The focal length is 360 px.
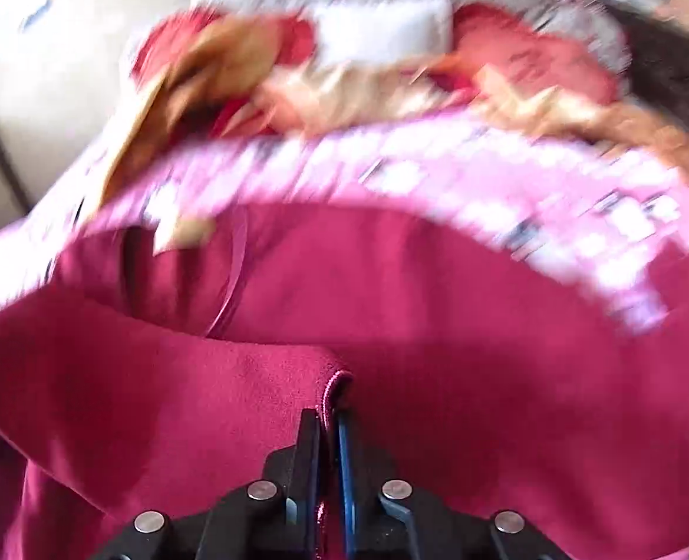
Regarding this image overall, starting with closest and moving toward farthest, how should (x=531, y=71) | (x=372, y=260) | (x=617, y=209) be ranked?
(x=372, y=260)
(x=617, y=209)
(x=531, y=71)

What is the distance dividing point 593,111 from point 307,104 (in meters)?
0.354

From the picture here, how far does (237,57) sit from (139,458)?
0.353 metres

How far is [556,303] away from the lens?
0.169 meters

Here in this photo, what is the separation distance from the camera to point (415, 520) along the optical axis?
0.062 meters

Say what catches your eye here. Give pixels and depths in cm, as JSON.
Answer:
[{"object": "red garment", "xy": [447, 402], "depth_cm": 15.5}]

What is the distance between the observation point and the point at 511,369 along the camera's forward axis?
6.22 inches

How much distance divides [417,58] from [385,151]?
496 mm

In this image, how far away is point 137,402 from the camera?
0.150 metres

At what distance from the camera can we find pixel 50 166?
117.9 cm

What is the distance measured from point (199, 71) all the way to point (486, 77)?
0.295 m

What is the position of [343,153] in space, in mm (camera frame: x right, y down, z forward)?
(0, -102, 279)

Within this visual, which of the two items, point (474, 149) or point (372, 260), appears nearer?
point (372, 260)

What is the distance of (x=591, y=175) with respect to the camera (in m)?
0.241

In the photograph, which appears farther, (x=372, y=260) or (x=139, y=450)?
(x=372, y=260)

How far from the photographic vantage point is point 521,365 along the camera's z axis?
0.520 feet

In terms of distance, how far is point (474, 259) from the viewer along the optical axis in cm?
18.3

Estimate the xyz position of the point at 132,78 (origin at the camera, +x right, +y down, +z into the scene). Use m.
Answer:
(-0.517, -0.529, 0.697)
